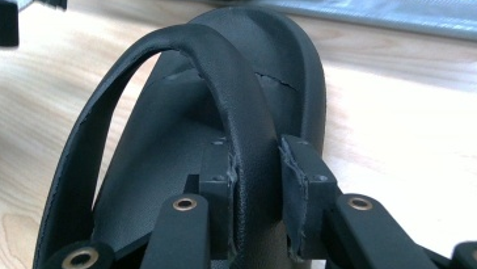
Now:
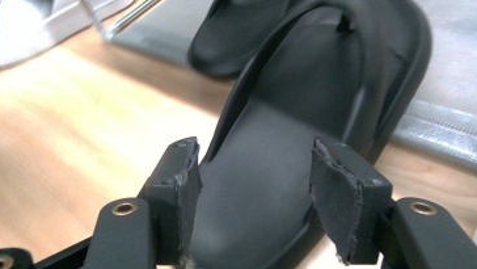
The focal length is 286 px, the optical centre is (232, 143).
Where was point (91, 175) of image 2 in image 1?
hidden
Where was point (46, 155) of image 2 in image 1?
[39, 110]
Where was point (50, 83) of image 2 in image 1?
[33, 39]
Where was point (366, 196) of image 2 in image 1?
on the gripper
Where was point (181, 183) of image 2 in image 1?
on the gripper
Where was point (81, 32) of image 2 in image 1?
out of view
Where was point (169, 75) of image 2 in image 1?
[165, 9]
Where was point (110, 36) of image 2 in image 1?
out of view
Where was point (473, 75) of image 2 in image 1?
out of view
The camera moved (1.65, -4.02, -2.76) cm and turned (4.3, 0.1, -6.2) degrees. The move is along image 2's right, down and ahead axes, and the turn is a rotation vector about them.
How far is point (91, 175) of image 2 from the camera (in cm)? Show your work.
Match in image 1: hidden, so can't triangulate
Depth ≈ 25.0 cm
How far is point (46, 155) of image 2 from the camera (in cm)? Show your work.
Match in image 1: (39, 110)
Lens distortion: small
With the camera's turn undone = (39, 110) rotated by (-4.3, -0.1, 6.2) degrees = (43, 111)
Parallax in y = 111 - 155 = -44 px
Pixels from centre = 111 - 143 = -32 px
Depth = (focal length × move down - pixels from centre × move ahead) / parallax = (286 × (-4.02) - (-32) × (-2.76)) / (-44) = (-1149.72 - 88.32) / (-44) = -1238.04 / (-44) = 28.1 cm
